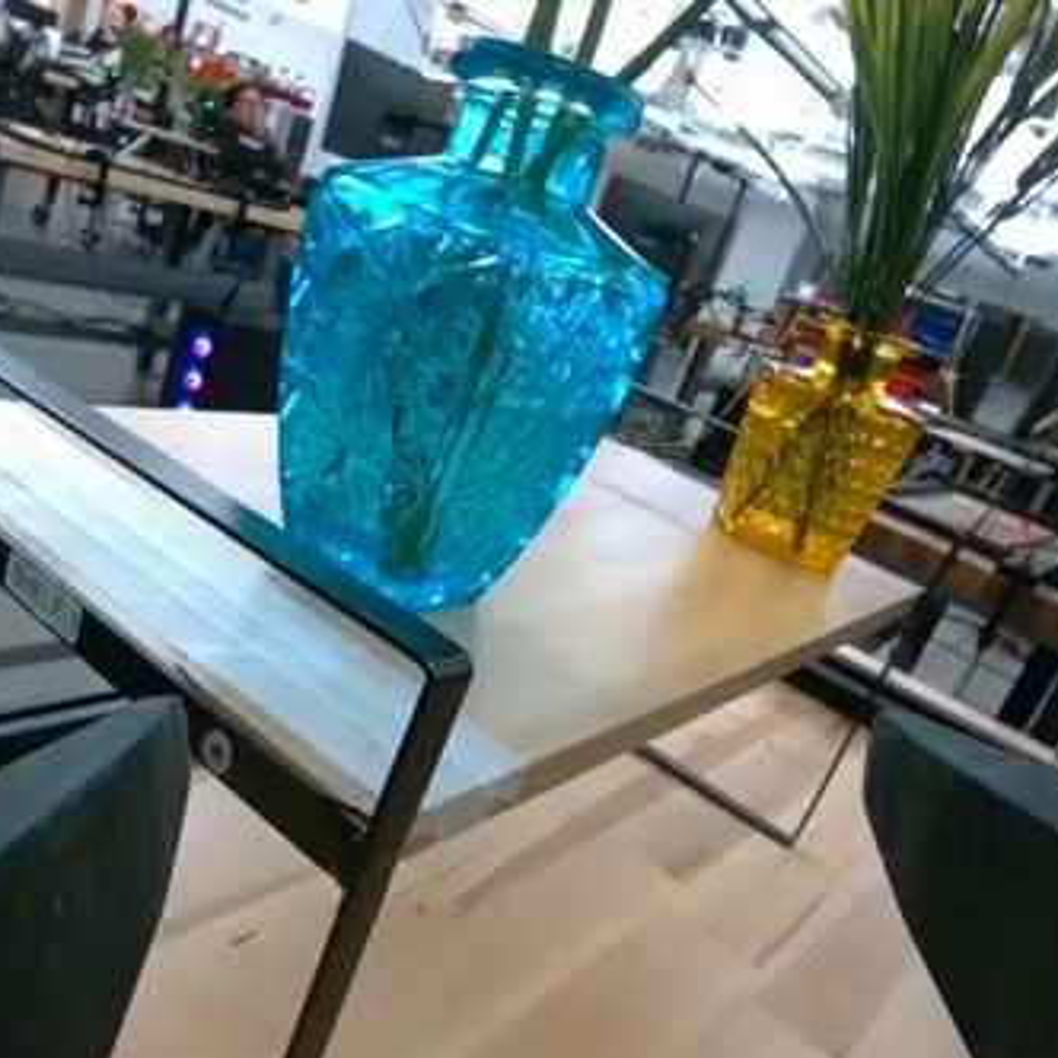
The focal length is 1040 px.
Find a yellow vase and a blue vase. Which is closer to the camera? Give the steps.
Yellow vase: pixel (830, 441), depth ≈ 42.4 cm
Blue vase: pixel (476, 304), depth ≈ 21.9 cm
Depths: 21.9 < 42.4
Closer: blue vase
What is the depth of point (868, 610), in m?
0.382
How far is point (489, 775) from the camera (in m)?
0.192
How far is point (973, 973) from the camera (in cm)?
8.9
